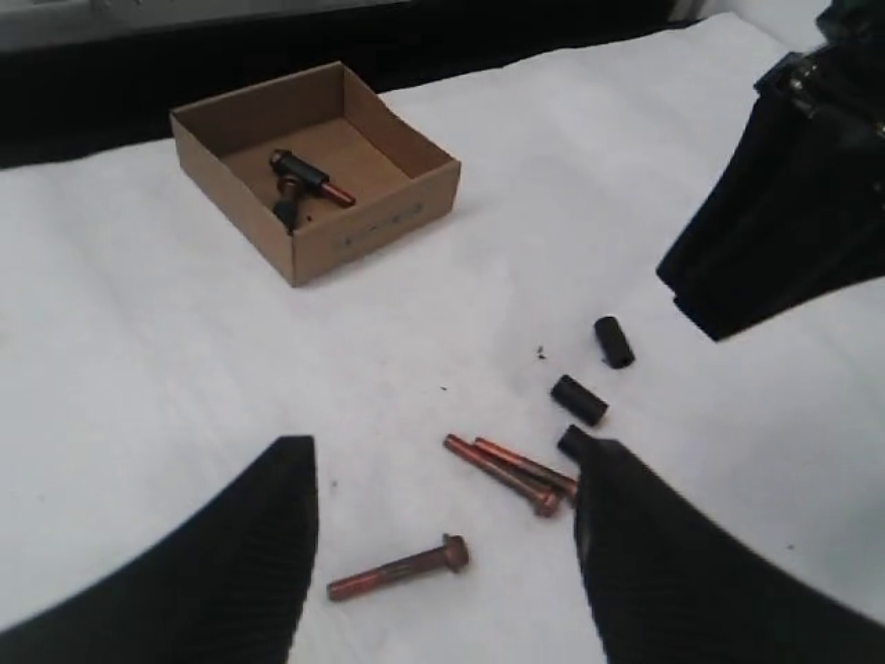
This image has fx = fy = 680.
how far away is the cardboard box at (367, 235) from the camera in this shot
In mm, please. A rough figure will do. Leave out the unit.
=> 480
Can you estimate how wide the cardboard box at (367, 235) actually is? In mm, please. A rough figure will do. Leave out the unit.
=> 156
